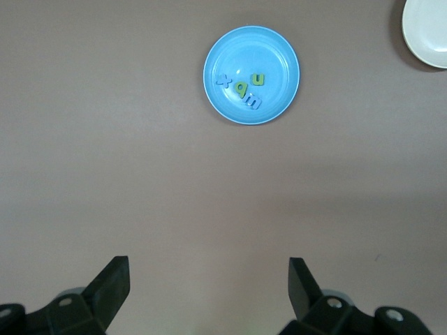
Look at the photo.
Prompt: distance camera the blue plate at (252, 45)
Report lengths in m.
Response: 0.566 m

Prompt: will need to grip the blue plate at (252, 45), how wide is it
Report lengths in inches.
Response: 8.0 in

